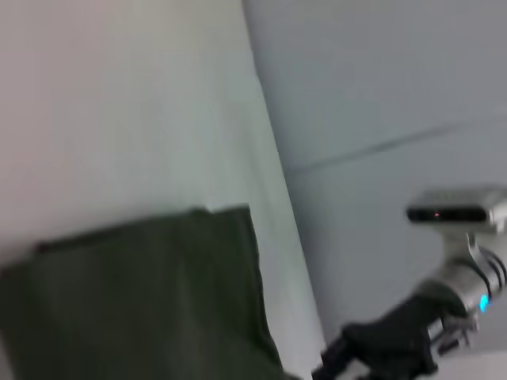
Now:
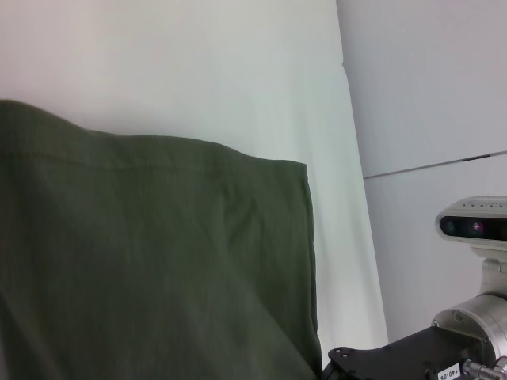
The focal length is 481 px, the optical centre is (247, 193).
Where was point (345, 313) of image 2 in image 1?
[274, 315]
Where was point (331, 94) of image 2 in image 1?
[246, 108]
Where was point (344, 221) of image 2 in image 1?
[268, 227]
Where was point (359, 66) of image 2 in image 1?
[272, 78]
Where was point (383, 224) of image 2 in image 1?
[308, 224]
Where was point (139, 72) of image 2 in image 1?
[31, 119]
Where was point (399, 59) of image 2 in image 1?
[308, 69]
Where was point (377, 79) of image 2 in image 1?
[290, 89]
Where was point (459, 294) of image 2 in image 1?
[382, 282]
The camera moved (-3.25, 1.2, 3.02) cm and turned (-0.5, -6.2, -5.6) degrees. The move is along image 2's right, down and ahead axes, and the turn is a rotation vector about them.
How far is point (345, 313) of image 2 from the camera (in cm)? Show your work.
Same point in image 1: (274, 315)
Lens distortion: small
With the camera's turn undone = (274, 315) rotated by (0.5, 6.2, 5.6) degrees = (315, 316)
Disparity in x = 315 - 345 = -30 px
Pixels from centre = 315 - 247 = 68 px
Depth = (focal length × move right - pixels from centre × move ahead) / disparity = (481 × (-3.25) - 68 × 3.02) / (-30) = (-1563.25 - 205.36) / (-30) = -1768.61 / (-30) = 59.0 cm
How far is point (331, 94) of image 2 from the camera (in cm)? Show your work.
Same point in image 1: (246, 108)
Lens distortion: small
With the camera's turn undone = (246, 108) rotated by (0.5, 6.2, 5.6) degrees = (307, 106)
Disparity in x = 307 - 331 = -24 px
Pixels from centre = 307 - 247 = 60 px
Depth = (focal length × move right - pixels from centre × move ahead) / disparity = (481 × (-3.25) - 60 × 3.02) / (-24) = (-1563.25 - 181.2) / (-24) = -1744.45 / (-24) = 72.7 cm
